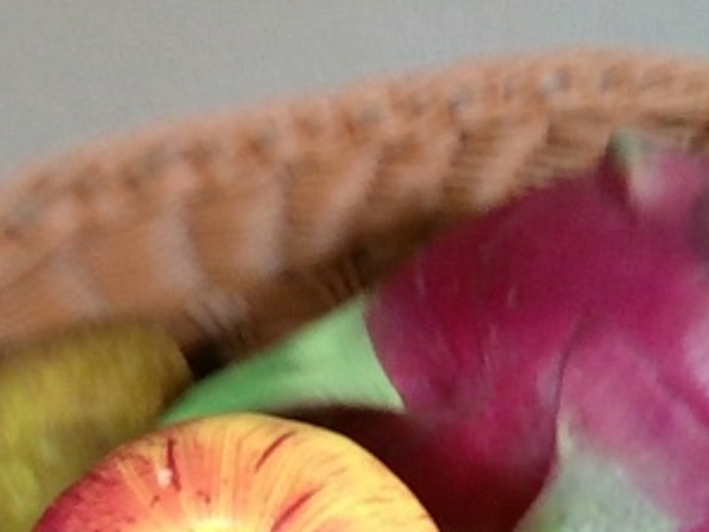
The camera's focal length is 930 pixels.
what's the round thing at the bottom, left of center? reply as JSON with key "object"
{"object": "apple"}
Please tell me the depth of the wicker basket @ [235, 188] as seen from the camera. I need it in meters. Roughly is fine. Reply in plain English.
0.21 m.
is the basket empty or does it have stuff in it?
It has several pieces of fruit in it.
depth from camera for the spot at pixel [640, 293]
I need it in meters. Roughly is fine. Reply in plain English.
It's about 0.18 m away.
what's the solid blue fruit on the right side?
it's pinkish-purple, not blue; looks like dragon fruit
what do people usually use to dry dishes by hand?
a dish towel
